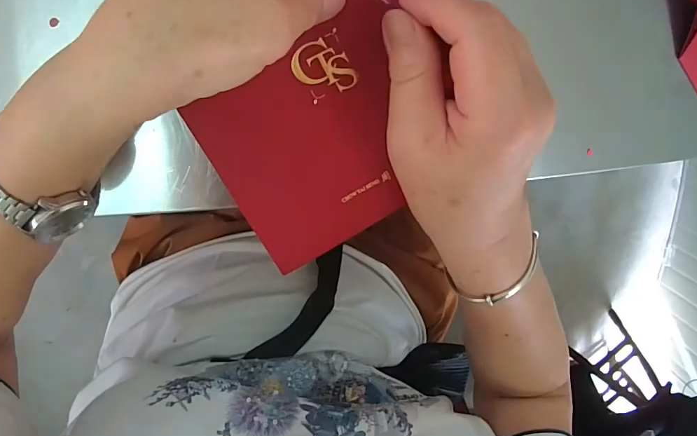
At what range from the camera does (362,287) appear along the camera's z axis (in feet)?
1.162

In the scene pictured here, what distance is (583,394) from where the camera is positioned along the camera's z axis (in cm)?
163.3

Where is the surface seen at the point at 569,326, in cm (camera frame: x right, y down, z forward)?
(97.0, 48.0, 164.4)

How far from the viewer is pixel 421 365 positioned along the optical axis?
361mm

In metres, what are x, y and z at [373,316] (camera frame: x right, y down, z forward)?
(0.021, 0.078, 0.338)

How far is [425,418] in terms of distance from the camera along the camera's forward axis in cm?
23.2

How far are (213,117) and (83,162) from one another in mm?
74

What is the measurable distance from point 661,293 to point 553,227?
1.171m

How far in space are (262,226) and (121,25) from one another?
0.133 m

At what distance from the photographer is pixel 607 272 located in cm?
158.6

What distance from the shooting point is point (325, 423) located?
20.1 cm

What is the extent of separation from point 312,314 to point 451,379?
6.33 inches

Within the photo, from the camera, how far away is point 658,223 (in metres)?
1.595

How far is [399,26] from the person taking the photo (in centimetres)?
15.8

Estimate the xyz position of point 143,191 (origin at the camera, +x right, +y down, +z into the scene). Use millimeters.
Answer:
(-185, -22, 358)

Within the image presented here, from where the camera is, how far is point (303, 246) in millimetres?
230
